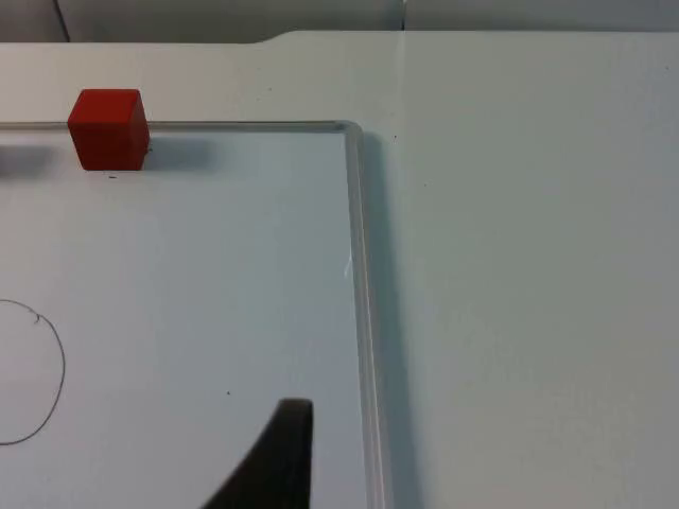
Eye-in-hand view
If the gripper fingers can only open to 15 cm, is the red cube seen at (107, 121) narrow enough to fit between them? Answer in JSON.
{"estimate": true}
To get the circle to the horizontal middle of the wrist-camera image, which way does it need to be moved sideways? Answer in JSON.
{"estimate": "right"}
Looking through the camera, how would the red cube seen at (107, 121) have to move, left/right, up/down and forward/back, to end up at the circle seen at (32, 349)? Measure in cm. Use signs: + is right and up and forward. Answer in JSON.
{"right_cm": -2.2, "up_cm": -17.3, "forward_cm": -8.0}
